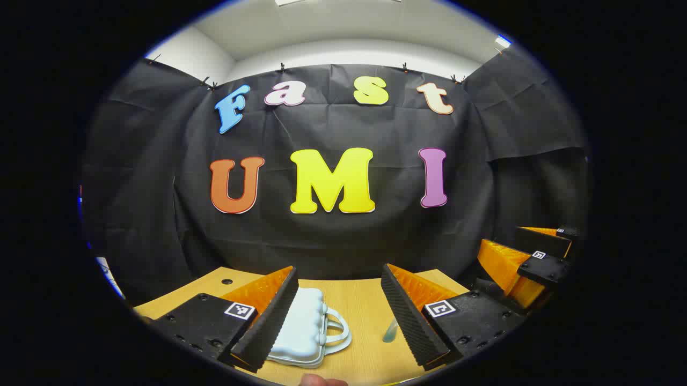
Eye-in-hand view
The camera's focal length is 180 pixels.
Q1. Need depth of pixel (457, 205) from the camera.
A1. Maybe 66.4 centimetres.

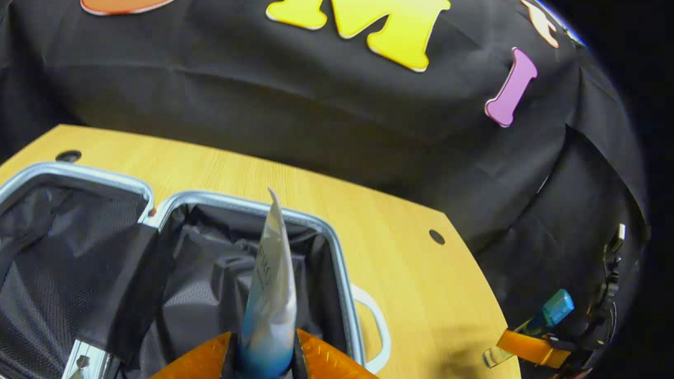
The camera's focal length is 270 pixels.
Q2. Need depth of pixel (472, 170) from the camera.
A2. Maybe 71.5 centimetres.

